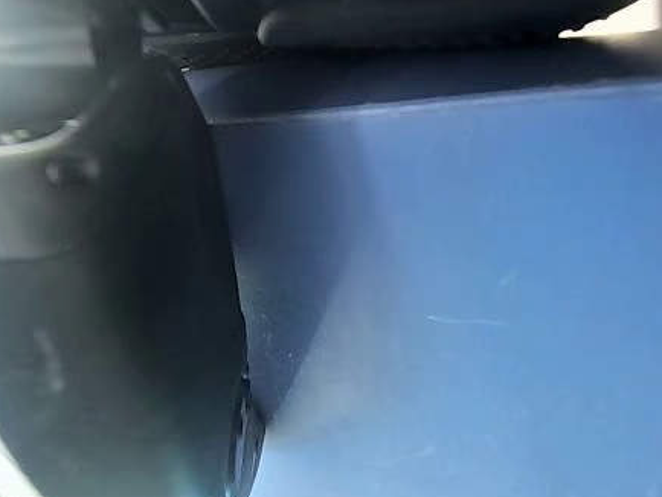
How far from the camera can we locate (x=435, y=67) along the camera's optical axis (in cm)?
6.3

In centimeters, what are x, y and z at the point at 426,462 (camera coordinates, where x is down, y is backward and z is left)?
(5.2, -11.6, -2.3)

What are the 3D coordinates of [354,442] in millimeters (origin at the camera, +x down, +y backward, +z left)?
(41, -99, -5)

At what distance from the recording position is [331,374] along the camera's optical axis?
8.5 cm

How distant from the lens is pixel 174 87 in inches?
2.28

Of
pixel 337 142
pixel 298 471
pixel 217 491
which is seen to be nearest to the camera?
pixel 337 142

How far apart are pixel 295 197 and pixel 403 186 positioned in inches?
0.63

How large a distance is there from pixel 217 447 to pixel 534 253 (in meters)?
0.059

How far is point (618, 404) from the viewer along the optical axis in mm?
75

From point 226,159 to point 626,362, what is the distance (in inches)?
2.62

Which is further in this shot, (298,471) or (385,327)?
(298,471)

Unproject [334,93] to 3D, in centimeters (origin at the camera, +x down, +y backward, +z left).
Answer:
(-2.2, -6.3, -0.1)

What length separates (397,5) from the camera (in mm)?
58

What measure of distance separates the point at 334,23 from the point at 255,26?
0.038ft

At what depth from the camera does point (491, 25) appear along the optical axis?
0.201ft

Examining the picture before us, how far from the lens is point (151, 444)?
0.069 metres

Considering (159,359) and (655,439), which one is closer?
(159,359)

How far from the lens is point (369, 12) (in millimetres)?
59

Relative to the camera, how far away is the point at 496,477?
0.366 ft

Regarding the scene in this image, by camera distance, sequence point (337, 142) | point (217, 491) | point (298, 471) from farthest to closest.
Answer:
point (298, 471), point (217, 491), point (337, 142)

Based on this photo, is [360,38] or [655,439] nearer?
[360,38]

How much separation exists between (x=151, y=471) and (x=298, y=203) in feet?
0.150

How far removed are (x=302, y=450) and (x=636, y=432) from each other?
65mm
